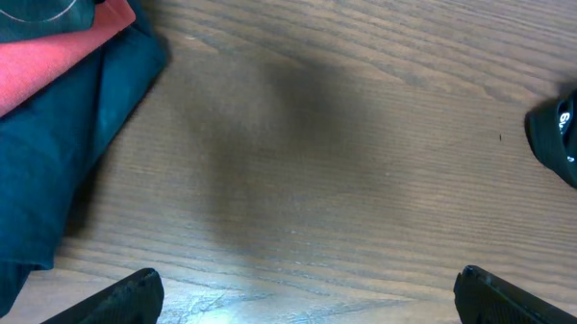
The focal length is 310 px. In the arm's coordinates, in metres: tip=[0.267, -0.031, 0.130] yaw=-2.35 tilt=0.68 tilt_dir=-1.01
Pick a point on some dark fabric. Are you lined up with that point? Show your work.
Dark fabric: pixel (571, 126)
Going straight down, the gripper lands at: (274, 257)
Error right in the image ≈ 0.262 m
Error up in the image ≈ 0.114 m
Image right, in the arm's axes = (cos(yaw), sin(yaw)) = (cos(-2.35), sin(-2.35)) = (-0.703, -0.711)
Image up, in the arm's axes = (-sin(yaw), cos(yaw)) = (0.711, -0.703)
Move = error right · image right + error up · image up = 0.262 · (-0.703, -0.711) + 0.114 · (0.711, -0.703) = (-0.103, -0.266) m
New position = tip + move = (0.267, -0.031) + (-0.103, -0.266) = (0.164, -0.297) m
Length of the move = √((-0.103)² + (-0.266)²) = 0.285 m
Lined up (within 0.02 m)? 0.285 ≥ 0.02, so no
